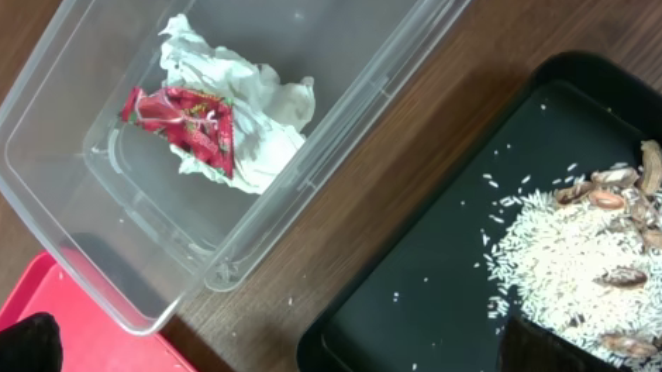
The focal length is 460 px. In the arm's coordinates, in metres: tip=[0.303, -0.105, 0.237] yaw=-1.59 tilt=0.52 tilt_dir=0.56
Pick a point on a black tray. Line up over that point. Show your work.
Black tray: pixel (585, 113)
Spot straight below the gripper: (382, 219)
Error right in the image: about 0.127 m
Error up in the image: about 0.071 m
Image right, in the arm's axes = (cos(yaw), sin(yaw)) = (cos(-1.59), sin(-1.59)) = (-0.019, -1.000)
Image up, in the arm's axes = (-sin(yaw), cos(yaw)) = (1.000, -0.019)
Move = error right * image right + error up * image up = 0.127 * (-0.019, -1.000) + 0.071 * (1.000, -0.019) = (0.069, -0.128) m
Target = tip + move = (0.303, -0.105) + (0.069, -0.128) = (0.372, -0.233) m
Distance to move = sqrt(0.069^2 + (-0.128)^2) = 0.145 m
Lined up to begin with (within 0.02 m)? 0.145 >= 0.02, so no
